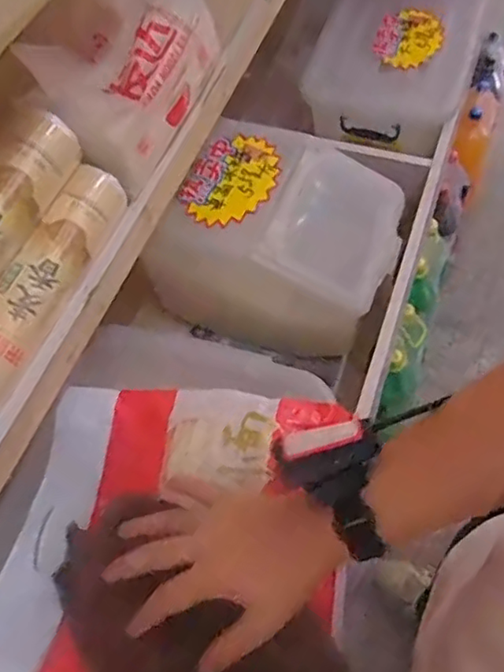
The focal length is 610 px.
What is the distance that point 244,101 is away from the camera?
4.079 ft

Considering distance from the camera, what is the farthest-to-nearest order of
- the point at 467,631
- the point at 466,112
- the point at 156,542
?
the point at 466,112 → the point at 156,542 → the point at 467,631

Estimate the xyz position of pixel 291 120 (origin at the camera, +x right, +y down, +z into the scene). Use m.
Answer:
(0.087, -0.468, 1.303)

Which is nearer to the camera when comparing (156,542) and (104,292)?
(156,542)

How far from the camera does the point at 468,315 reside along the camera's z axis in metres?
1.639

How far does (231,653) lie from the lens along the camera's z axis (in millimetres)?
412

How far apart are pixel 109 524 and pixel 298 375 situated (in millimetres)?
242

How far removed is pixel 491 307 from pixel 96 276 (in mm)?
1402

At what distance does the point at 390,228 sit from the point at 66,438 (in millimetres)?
491

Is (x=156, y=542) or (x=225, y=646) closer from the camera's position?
(x=225, y=646)

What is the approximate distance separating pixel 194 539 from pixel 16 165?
0.341m

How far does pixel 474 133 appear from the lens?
4.743 ft

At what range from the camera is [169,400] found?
1.921 feet

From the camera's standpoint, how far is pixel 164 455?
558 millimetres

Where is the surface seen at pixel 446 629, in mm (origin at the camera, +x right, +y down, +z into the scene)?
(127, 192, 394)

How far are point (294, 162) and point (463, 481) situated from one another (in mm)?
531

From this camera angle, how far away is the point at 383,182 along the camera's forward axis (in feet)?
2.754

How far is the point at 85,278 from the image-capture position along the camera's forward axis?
57.2cm

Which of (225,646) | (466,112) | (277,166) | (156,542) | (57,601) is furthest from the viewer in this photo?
(466,112)

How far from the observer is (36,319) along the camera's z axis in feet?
1.751

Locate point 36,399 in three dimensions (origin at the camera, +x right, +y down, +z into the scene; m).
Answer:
(-0.190, 0.056, 0.548)

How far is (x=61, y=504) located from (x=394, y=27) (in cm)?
91.3

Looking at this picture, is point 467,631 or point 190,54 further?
point 190,54
